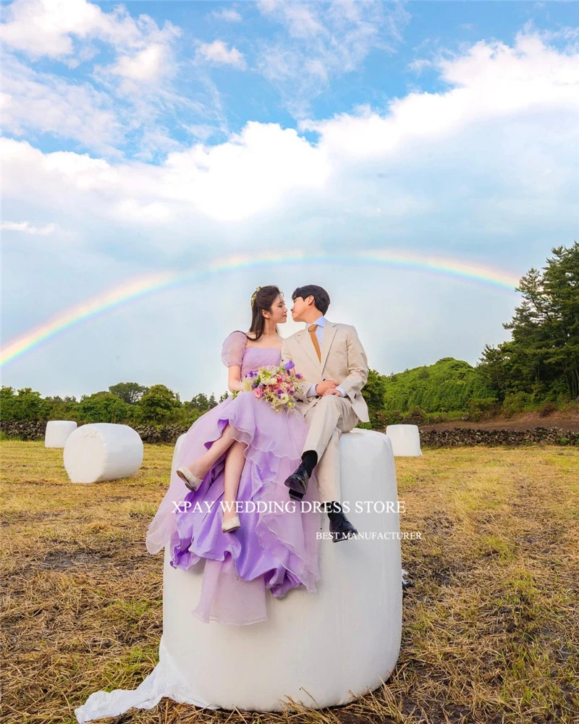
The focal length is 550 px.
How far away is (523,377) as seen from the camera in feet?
75.8

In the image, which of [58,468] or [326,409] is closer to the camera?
[326,409]

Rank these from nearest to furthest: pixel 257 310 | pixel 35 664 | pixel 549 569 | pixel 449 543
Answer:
1. pixel 35 664
2. pixel 257 310
3. pixel 549 569
4. pixel 449 543

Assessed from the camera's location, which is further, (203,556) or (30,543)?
(30,543)

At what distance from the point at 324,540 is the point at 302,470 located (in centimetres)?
33

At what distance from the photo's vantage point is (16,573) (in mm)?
4516

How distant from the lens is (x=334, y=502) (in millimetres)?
2570

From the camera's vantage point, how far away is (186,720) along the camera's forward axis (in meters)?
2.43

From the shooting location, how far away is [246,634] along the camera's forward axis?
8.09 ft

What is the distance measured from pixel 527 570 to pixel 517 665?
1836 mm

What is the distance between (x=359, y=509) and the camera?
2688mm

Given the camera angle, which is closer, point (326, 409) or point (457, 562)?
point (326, 409)

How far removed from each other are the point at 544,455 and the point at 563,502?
699cm

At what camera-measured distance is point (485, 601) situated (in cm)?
386

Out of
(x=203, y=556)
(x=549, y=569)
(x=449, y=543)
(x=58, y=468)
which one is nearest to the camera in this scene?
(x=203, y=556)

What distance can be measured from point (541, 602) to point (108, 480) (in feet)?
24.9

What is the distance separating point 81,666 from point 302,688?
1245 millimetres

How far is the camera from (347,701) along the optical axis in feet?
8.38

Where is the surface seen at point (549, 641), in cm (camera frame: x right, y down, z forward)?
(152, 163, 322)

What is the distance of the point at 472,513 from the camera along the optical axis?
690 centimetres

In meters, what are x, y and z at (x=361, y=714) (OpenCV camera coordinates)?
(0.32, 1.57, 2.47)

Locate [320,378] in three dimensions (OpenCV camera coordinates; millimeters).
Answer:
(186, 99, 3346)

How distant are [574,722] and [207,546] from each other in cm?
178
